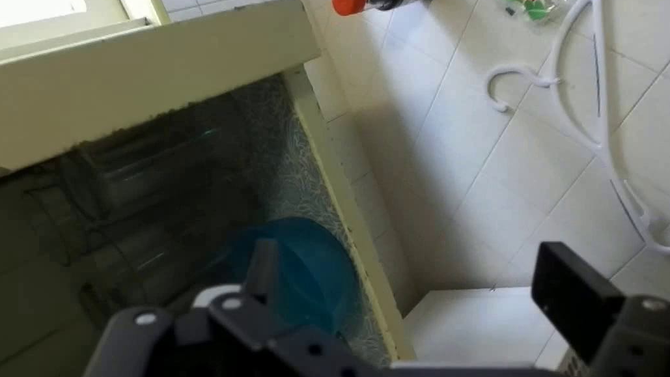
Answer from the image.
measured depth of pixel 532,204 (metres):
0.669
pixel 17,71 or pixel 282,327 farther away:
pixel 17,71
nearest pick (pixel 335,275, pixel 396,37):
pixel 335,275
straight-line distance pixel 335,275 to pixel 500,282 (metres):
0.478
